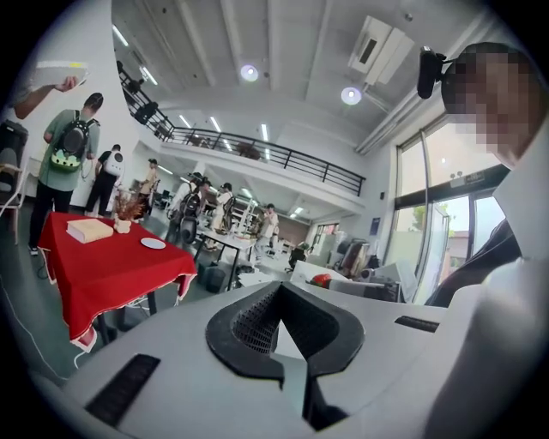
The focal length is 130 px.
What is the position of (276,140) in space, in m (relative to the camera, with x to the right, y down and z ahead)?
(-0.022, -2.618, 3.952)

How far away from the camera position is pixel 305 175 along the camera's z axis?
3.833 m

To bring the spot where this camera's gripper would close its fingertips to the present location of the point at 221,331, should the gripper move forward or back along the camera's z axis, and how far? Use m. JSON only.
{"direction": "back", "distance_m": 0.065}

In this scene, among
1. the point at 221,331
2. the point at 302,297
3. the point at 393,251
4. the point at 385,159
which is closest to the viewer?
the point at 221,331

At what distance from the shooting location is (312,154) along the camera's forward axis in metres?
3.840

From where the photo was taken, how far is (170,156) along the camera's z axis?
3779 mm

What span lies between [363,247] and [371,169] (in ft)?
9.020

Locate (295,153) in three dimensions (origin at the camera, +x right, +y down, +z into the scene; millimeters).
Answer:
(575, -2069, 3825)

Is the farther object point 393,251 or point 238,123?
point 238,123

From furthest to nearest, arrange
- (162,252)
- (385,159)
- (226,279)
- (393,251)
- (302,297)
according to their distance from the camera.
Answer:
1. (385,159)
2. (393,251)
3. (226,279)
4. (162,252)
5. (302,297)

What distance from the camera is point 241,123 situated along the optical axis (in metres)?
3.855

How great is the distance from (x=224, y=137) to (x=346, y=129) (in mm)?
4335

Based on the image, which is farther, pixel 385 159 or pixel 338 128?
pixel 338 128

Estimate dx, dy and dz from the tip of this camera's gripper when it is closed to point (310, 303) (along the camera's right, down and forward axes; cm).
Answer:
(1.2, -0.1, -4.0)

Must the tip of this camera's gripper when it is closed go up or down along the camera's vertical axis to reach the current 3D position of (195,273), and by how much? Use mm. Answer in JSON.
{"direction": "down", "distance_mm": 338}

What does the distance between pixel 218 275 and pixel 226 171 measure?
3.233 meters

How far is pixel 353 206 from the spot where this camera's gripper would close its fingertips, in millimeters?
4176

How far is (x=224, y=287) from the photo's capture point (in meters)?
1.738

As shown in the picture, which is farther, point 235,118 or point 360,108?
point 235,118

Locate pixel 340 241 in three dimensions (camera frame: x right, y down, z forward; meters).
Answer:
(1.909, 0.691, 3.638)

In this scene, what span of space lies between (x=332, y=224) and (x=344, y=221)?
0.733 metres

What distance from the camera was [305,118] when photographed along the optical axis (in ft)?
12.335

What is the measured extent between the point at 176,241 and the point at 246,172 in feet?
8.403

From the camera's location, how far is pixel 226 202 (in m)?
3.074

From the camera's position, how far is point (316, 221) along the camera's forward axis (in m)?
5.601

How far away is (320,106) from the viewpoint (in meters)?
3.566

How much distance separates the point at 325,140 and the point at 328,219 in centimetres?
310.5
